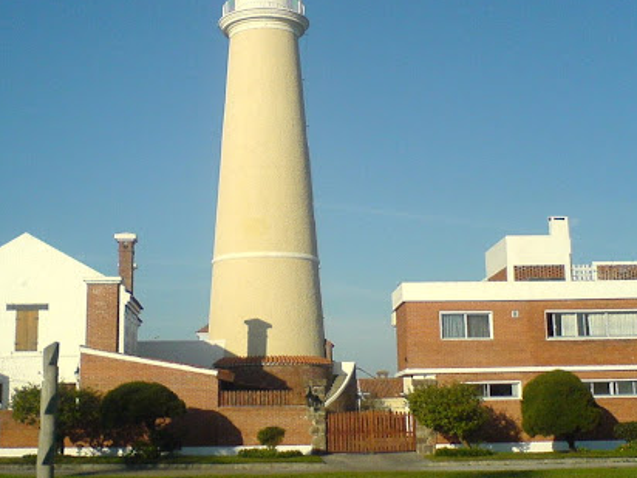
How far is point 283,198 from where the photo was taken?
37.8 metres

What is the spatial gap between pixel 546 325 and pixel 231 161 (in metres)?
13.9

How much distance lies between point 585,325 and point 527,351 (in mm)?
2720

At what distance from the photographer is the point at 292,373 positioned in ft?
120

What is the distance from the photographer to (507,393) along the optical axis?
1508 inches

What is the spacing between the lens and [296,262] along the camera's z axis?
3762cm

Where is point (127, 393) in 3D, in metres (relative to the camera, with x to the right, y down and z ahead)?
(-6.03, 4.87, 31.06)

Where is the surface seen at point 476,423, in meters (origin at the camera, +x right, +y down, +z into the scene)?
(5.31, 6.16, 33.65)

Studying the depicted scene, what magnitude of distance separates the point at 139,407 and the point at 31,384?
17.2 feet

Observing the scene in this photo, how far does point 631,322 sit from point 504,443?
738cm

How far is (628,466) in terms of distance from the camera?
2895cm

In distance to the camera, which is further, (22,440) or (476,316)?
(476,316)

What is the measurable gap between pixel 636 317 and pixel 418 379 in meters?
10.1

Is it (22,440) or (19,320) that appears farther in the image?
(19,320)

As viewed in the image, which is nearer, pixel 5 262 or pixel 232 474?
pixel 232 474

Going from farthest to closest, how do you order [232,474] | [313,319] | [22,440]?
[313,319], [22,440], [232,474]

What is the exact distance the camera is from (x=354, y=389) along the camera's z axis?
43243mm

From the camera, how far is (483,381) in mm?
38134

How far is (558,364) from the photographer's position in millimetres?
38579

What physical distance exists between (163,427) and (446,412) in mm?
9332

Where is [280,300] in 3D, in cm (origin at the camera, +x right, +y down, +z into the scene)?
(-144, 233, 3726)

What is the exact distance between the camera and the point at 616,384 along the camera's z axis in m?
38.6

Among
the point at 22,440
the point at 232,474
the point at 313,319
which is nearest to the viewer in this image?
the point at 232,474
